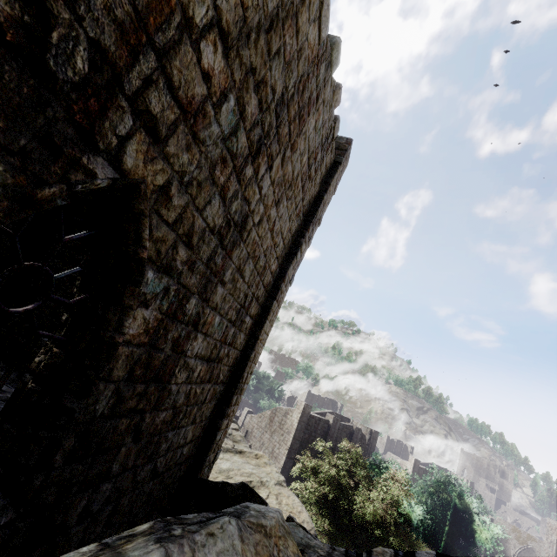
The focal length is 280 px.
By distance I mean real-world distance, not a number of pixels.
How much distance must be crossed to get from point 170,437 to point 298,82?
7206mm

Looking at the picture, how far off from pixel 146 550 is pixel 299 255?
339 inches

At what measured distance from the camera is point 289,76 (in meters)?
4.75

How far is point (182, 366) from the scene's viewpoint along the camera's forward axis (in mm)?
4926

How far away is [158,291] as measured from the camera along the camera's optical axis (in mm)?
3609

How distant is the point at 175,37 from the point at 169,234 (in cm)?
189

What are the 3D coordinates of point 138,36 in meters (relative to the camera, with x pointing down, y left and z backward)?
(-1.87, 1.08, -2.15)

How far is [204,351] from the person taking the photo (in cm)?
563

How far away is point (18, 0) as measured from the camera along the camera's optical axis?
1485 millimetres

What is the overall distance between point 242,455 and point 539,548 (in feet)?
233

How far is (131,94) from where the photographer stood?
7.48ft

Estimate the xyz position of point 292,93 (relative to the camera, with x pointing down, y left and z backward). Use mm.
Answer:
(-3414, -265, -5141)

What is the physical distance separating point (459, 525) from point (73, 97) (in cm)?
4521

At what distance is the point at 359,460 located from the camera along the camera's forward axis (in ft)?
79.4

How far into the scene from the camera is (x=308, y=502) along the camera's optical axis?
2409 centimetres

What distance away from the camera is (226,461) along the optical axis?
1019 centimetres

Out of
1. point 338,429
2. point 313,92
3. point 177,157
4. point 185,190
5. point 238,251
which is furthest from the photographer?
point 338,429

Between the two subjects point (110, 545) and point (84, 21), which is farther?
point (84, 21)

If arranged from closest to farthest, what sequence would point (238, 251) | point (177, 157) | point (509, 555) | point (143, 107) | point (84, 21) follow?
1. point (84, 21)
2. point (143, 107)
3. point (177, 157)
4. point (238, 251)
5. point (509, 555)

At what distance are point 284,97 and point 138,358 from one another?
4.80 m

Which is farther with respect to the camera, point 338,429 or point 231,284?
point 338,429

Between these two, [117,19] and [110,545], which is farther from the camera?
[117,19]

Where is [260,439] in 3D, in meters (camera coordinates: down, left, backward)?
(20.76, 2.31, -36.00)
